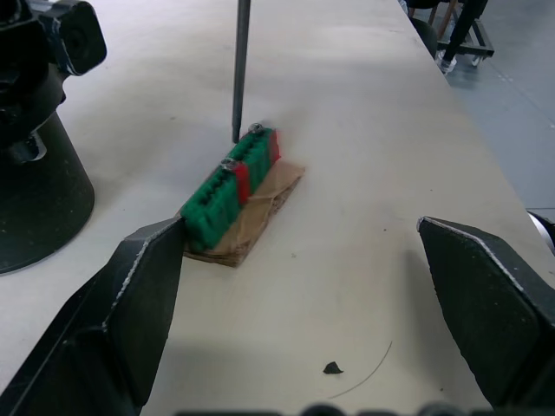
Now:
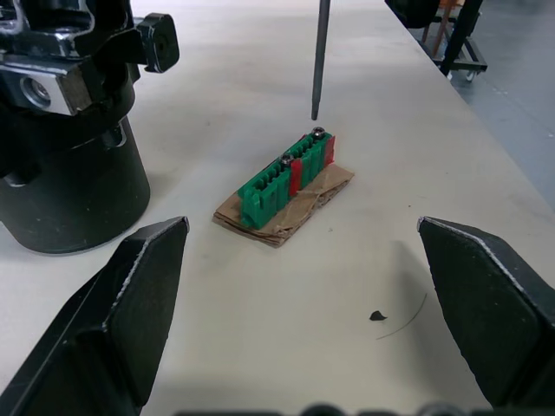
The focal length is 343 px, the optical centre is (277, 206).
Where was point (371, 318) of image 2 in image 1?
[325, 371]
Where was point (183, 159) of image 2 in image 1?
[137, 162]
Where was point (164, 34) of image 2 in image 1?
[79, 27]
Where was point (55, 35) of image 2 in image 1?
out of view
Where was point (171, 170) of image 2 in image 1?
[122, 174]
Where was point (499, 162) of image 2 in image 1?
[491, 179]
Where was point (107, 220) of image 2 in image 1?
[33, 240]
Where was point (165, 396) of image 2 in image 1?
out of view
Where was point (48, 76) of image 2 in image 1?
out of view
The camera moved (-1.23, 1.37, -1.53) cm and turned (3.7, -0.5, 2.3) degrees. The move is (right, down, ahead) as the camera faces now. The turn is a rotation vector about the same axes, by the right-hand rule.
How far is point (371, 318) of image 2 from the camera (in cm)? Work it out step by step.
Same point in image 1: (325, 371)
Lens distortion: small
Corrected for the turn = (325, 371) rotated by (-3.7, 0.5, -2.3) degrees = (337, 397)
Shift in y = 397 - 318 = 79 px
Pixels from centre = 397 - 206 = 191 px
Depth = (focal length * move down - pixels from centre * move ahead) / shift = (343 * 1.37 - 191 * (-1.53)) / 79 = (469.91 - (-292.23)) / 79 = 762.14 / 79 = 9.6 cm
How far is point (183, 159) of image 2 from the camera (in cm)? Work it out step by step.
Same point in image 1: (137, 162)
Lens distortion: small
Corrected for the turn = (137, 162) rotated by (-3.7, 0.5, -2.3) degrees = (140, 190)
Shift in x = 140 - 183 = -43 px
Pixels from centre = 140 - 277 = -137 px
Depth = (focal length * move right - pixels from centre * move ahead) / shift = (343 * (-1.23) - (-137) * (-1.53)) / (-43) = (-421.89 - 209.61) / (-43) = -631.5 / (-43) = 14.7 cm
